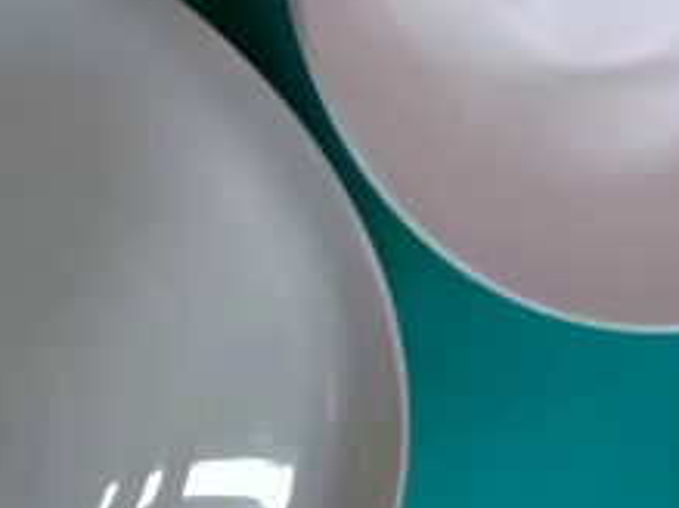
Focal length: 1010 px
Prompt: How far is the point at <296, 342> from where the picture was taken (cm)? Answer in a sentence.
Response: The depth is 18.8 centimeters.

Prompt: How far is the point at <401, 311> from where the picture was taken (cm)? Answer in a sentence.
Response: The depth is 19.2 centimeters.

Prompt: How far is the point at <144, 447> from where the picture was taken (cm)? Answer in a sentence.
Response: The depth is 19.2 centimeters.

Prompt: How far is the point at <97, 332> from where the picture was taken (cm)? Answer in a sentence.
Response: The depth is 18.4 centimeters.

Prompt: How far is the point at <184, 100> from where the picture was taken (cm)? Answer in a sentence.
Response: The depth is 17.1 centimeters.

